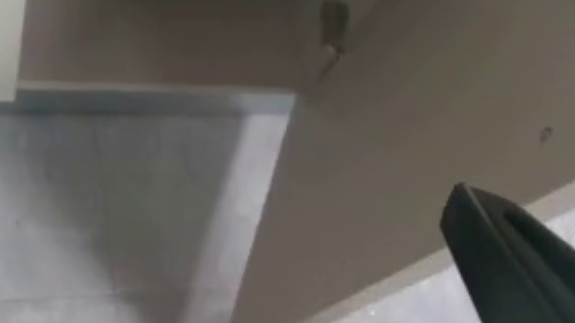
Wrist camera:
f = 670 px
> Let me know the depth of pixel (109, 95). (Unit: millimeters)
Roughly 928 millimeters.
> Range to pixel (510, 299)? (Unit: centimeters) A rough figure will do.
I'd estimate 11 centimeters.
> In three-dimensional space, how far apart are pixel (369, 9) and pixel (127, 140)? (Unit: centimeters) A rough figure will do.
Looks like 38 centimeters.
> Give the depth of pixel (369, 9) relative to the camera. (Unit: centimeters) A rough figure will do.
Pixel (369, 9) sits about 80 centimeters away.
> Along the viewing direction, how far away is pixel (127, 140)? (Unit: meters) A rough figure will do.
0.96 meters.
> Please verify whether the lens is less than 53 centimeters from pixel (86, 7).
no
